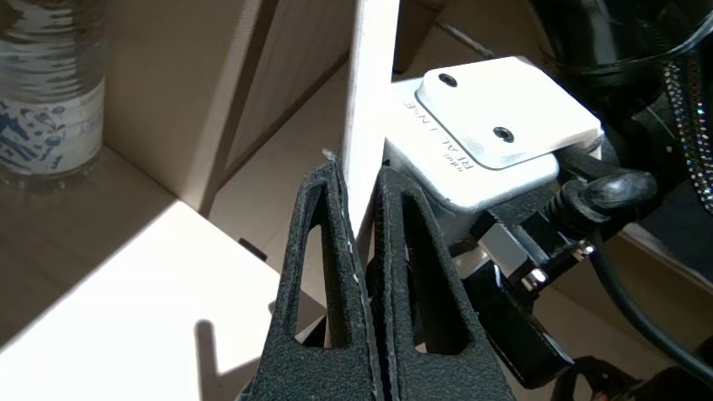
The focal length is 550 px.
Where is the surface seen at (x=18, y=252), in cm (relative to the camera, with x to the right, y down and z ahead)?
(-18.8, 2.9, 28.9)

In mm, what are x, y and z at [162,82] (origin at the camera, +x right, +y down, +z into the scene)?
(-109, -66, 300)

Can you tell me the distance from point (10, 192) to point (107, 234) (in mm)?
61

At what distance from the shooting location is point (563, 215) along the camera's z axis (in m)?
0.117

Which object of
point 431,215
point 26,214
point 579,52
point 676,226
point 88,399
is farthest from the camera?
point 676,226

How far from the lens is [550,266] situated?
0.397ft

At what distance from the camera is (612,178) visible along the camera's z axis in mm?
115

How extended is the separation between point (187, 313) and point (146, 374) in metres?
0.042

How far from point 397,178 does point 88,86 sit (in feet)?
0.725

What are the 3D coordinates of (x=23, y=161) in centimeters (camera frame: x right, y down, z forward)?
(-18.5, -2.1, 28.9)

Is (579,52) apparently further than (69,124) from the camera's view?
No

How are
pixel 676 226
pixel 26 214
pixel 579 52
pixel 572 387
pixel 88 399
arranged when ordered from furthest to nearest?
pixel 676 226, pixel 572 387, pixel 26 214, pixel 88 399, pixel 579 52

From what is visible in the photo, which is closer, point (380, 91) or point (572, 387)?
point (380, 91)

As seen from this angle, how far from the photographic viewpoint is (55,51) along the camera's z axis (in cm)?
24.4

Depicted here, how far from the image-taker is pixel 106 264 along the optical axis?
12.06 inches

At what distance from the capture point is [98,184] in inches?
13.20

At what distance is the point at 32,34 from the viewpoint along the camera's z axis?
0.760 ft

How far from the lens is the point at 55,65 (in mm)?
250

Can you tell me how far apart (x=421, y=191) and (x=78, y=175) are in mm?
271

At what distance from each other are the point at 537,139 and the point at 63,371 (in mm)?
252

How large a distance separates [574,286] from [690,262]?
12.43 inches

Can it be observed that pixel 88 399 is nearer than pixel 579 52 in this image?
No

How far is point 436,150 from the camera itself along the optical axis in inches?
4.95
